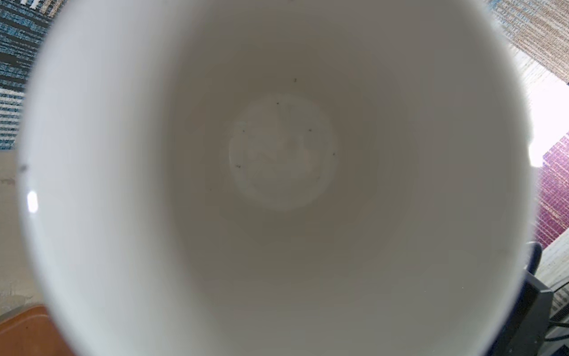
### How far away from the viewer does the spot at <544, 183> sit? Measure in m.
0.706 m

### Which is further into the scene, the spot at <558, 32> or the spot at <13, 288>?
the spot at <558, 32>

### Camera distance of the spot at <19, 310>? Measure in m.
0.370 m

### 0.74 m: is the spot at <523, 324> farther than that from the camera?
no

